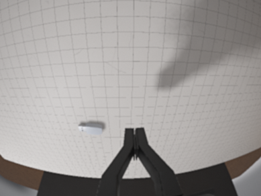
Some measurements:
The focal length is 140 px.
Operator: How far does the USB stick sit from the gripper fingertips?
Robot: roughly 7.9 cm
